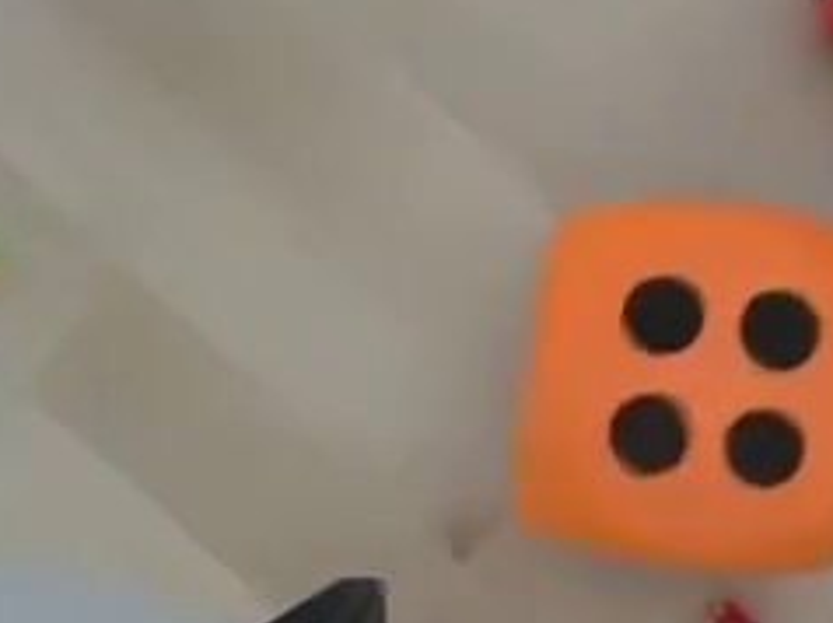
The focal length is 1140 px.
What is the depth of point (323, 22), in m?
0.32
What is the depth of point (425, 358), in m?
0.33
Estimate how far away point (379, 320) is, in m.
0.33
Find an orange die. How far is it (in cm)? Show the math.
Position in the image: (712, 365)
Edge pixels: (682, 566), (733, 203)
Size in pixels = sqrt((733 - 682)^2 + (566 - 203)^2) = 367 px
Actual size: about 8.1 cm
Depth = focal length * actual size / size in pixels = 1140 * 8.1 / 367 = 25.2 cm
